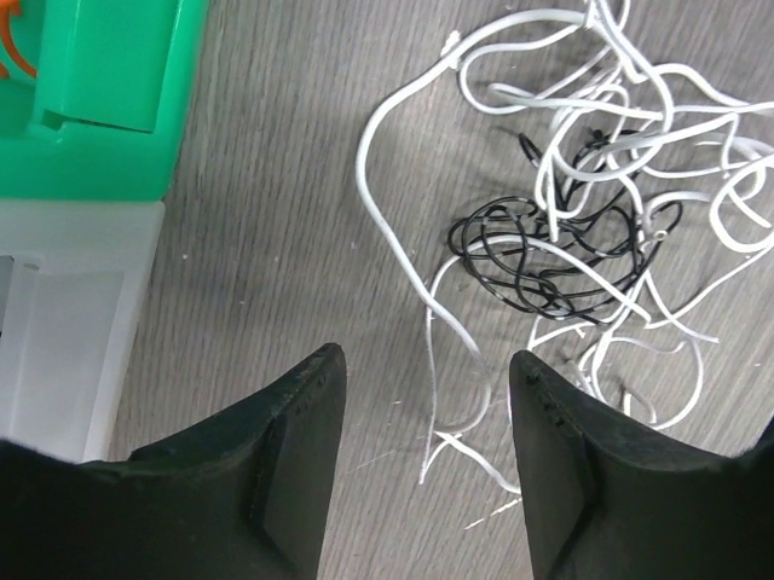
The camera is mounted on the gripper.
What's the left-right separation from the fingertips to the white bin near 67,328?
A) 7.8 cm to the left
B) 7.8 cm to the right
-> A)
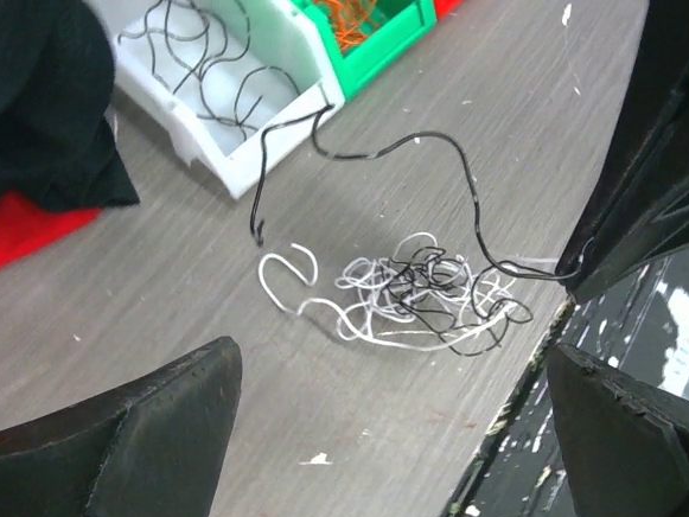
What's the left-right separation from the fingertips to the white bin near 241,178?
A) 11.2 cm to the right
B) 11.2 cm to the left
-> B)
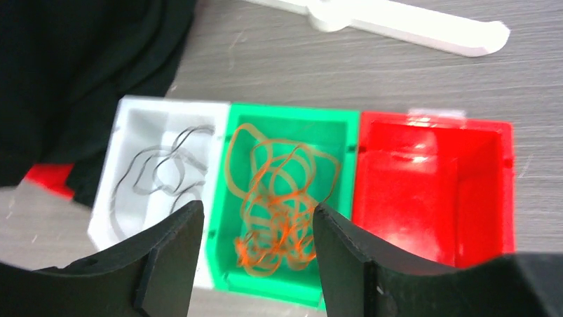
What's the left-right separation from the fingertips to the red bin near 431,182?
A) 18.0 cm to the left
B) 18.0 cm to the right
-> B)
